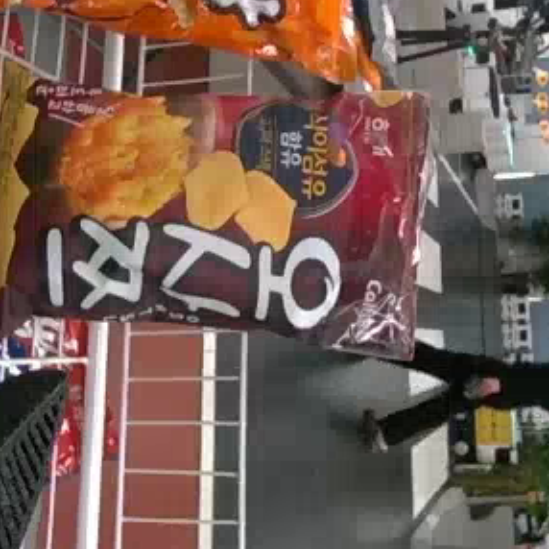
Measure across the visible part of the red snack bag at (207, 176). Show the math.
Physical span ≈ 12.0 cm
Opposite edges: (199, 323), (212, 97)
Apparent span = √((212 − 199)² + (323 − 97)²) = 226 px
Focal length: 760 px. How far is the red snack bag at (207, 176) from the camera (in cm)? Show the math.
Distance = focal length × physical span ÷ apparent span = 760 × 12.0 ÷ 226 = 40.4 cm
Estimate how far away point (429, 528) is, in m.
5.521
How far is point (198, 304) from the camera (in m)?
0.390
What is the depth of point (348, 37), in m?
0.472
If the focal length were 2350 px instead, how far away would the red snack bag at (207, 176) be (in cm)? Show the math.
Distance = focal length × physical span ÷ apparent span = 2350 × 12.0 ÷ 226 = 124.8 cm
